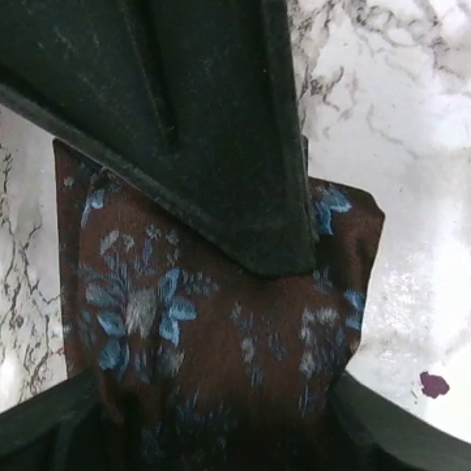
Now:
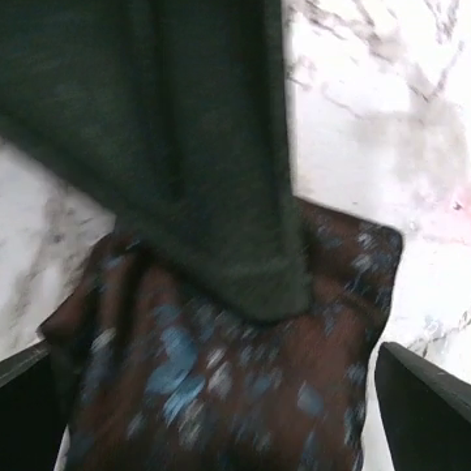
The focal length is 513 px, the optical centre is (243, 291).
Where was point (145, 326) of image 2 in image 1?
moved
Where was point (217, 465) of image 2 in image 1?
moved
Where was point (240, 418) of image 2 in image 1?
moved
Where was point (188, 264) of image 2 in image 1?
moved
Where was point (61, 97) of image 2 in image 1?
moved
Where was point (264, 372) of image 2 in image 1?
moved
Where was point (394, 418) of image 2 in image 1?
on the gripper
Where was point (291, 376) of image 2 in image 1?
moved
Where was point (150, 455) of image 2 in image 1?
moved
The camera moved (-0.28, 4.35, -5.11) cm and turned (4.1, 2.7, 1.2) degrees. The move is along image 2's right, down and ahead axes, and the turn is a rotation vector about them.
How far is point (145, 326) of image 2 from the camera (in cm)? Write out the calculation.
Match in image 1: it moved, so can't triangulate
Estimated depth ≈ 9.5 cm
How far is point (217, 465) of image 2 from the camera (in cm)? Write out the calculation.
Match in image 1: it moved, so can't triangulate
Estimated depth ≈ 9.3 cm
